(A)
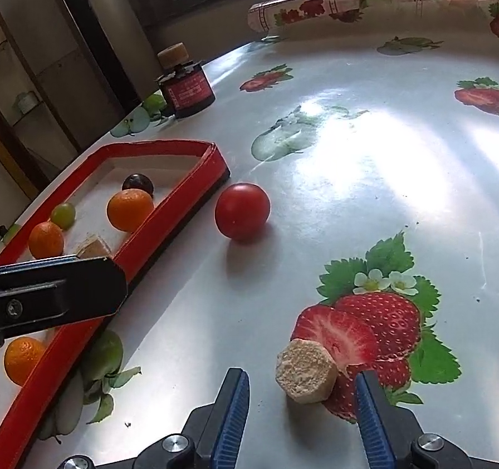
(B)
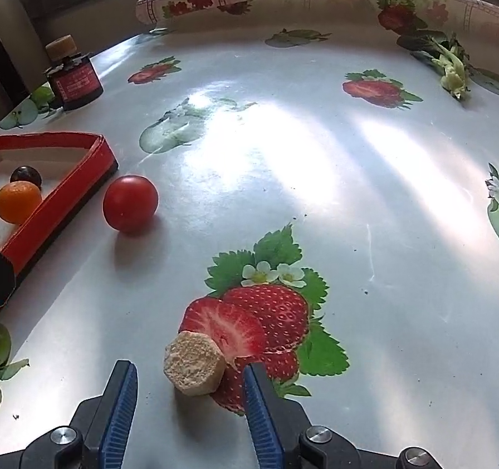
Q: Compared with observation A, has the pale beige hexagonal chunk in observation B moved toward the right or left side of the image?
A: Left.
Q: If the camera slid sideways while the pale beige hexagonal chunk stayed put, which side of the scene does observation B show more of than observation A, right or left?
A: Right.
